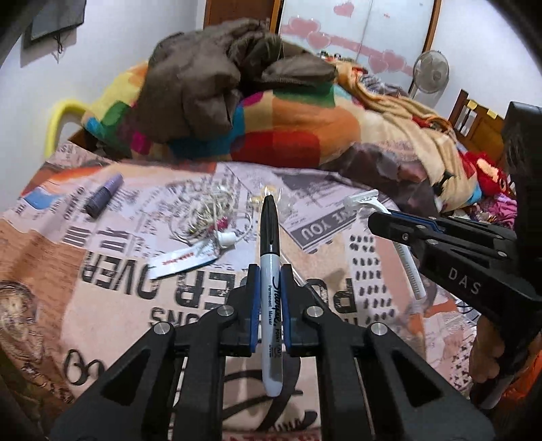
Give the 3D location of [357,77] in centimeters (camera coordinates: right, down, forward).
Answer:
(26.1, -42.9, 48.3)

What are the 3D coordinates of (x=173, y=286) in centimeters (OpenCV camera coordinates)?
(-9.9, 6.8, 18.6)

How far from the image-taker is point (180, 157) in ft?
1.323

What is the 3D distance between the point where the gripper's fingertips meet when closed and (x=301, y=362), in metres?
0.103

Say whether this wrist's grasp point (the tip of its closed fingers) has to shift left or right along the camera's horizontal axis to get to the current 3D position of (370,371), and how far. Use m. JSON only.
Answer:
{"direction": "right", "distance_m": 0.034}

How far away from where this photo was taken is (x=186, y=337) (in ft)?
0.211

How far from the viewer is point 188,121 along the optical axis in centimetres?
27.7

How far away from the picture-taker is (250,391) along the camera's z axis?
132 mm

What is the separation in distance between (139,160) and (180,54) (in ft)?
0.691

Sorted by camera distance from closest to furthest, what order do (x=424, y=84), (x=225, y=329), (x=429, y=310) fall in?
(x=225, y=329)
(x=429, y=310)
(x=424, y=84)

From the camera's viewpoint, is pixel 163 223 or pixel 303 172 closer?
pixel 163 223

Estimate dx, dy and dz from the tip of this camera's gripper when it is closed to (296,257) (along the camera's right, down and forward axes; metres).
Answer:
(0.028, 0.009, 0.098)

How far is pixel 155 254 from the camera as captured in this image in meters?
0.206

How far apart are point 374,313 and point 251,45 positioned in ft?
1.725

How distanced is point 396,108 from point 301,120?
1.263 ft

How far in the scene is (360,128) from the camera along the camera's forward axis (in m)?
0.378

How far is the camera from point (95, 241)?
0.199m

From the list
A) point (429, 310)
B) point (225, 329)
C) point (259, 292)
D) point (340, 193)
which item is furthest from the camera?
point (340, 193)

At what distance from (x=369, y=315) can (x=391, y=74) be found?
226.9 centimetres

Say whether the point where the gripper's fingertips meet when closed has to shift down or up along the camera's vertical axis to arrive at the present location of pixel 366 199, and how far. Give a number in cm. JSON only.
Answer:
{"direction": "up", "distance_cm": 5.1}

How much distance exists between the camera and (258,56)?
35.1 cm

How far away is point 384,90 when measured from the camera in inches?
20.93

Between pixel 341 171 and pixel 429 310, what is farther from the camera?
pixel 341 171

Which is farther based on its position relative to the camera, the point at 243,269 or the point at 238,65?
the point at 238,65

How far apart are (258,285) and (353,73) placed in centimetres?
67.8

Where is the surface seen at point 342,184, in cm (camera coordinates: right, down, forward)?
(12.0, -5.8, 33.4)

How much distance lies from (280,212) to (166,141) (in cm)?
24.2
